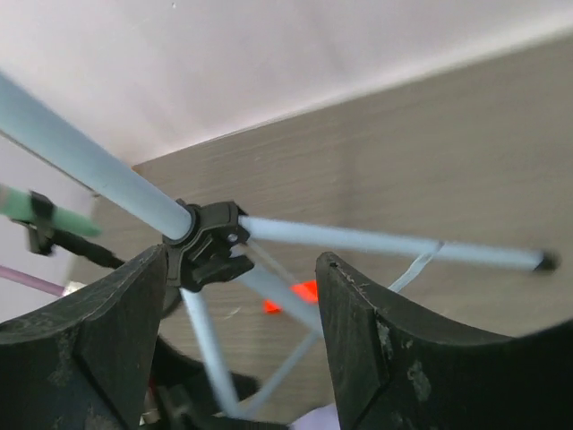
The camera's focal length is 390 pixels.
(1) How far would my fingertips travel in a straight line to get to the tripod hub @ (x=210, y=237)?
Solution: Estimated at 7.6 centimetres.
